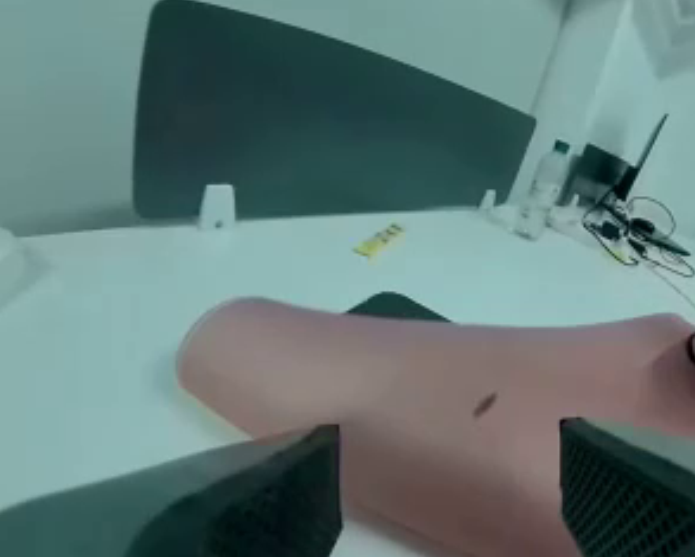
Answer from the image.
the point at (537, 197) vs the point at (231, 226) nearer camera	the point at (231, 226)
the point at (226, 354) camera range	23 cm
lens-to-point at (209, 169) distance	42 cm
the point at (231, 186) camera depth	44 cm
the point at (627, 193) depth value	105 cm
